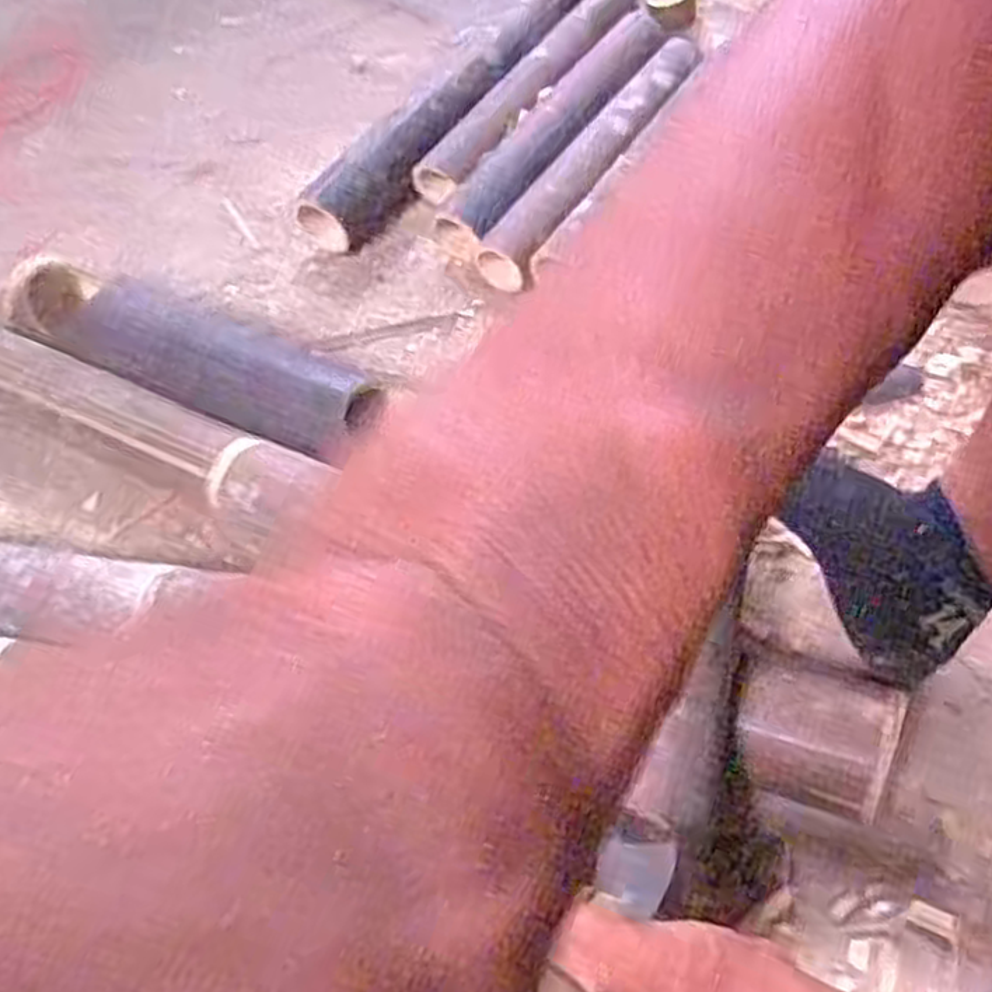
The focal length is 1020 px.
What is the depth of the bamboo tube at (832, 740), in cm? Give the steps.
Edge pixels: (736, 712), (897, 757)
Actual size ≈ 10.3 cm
Apparent size = √((897 - 736)² + (757 - 712)²) = 167 px
Distance = focal length · actual size / apparent size = 1020 · 10.3 / 167 = 62.9 cm
